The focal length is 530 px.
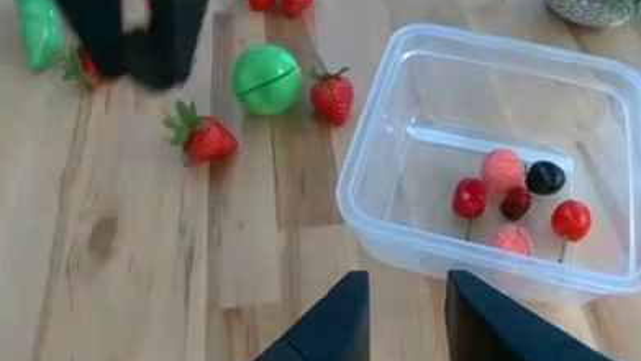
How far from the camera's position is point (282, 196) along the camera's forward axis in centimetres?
35.8

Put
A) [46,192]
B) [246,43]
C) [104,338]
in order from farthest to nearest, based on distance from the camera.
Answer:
[246,43]
[46,192]
[104,338]

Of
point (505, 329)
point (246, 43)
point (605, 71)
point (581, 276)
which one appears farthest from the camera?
point (246, 43)

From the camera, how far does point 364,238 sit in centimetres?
30.8

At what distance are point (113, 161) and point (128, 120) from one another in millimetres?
38

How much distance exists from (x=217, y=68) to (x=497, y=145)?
225 mm

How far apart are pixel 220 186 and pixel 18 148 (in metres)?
0.147

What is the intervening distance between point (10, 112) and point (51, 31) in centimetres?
7.2

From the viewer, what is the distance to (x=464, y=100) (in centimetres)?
39.6

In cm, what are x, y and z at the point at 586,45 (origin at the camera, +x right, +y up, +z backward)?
(22.8, 11.6, -44.5)

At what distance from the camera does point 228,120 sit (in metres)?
0.400

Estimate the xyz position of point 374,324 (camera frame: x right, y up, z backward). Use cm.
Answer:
(3.1, -8.3, -30.3)

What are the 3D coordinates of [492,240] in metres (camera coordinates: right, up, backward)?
(0.110, -0.038, -0.332)

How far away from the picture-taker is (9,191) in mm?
367

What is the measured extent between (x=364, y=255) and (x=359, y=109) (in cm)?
12.5

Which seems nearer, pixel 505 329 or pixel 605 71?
pixel 505 329

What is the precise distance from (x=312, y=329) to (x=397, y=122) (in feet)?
1.022

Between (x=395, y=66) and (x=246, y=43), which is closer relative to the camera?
(x=395, y=66)

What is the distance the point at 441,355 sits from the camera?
29.1 cm

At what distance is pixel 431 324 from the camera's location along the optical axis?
302mm

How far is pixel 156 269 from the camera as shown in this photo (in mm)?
328

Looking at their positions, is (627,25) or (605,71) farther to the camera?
(627,25)

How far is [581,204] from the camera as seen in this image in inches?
12.93
